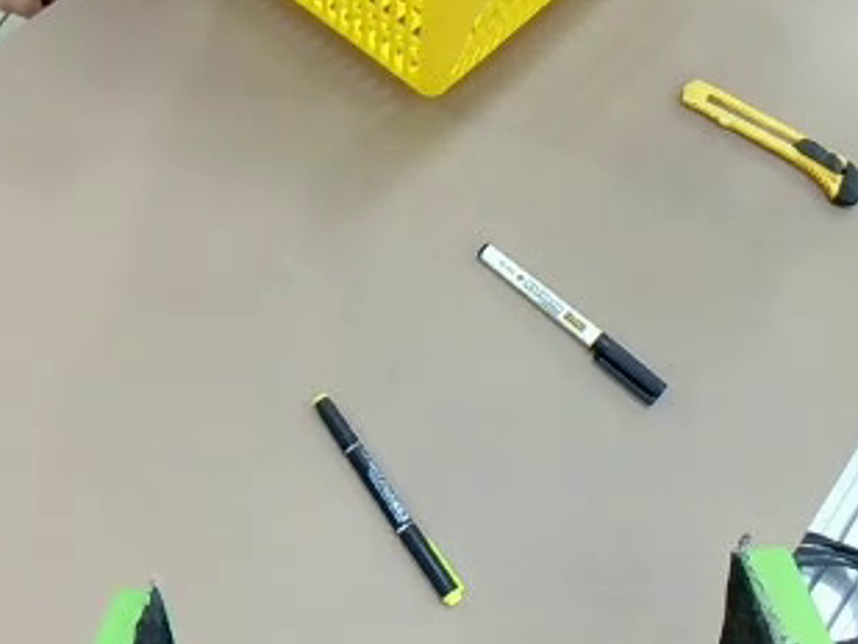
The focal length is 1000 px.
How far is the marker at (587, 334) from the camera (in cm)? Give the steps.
Actual span: about 13.7 cm
Endpoints: (484, 244), (658, 396)
Span in the image = sqrt((658 - 484)^2 + (396 - 244)^2) = 231 px
Depth = focal length * actual span / span in the image = 1000 * 13.7 / 231 = 59.3 cm
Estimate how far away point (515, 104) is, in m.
0.66
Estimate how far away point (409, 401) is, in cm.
55.9
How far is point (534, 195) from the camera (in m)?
0.63
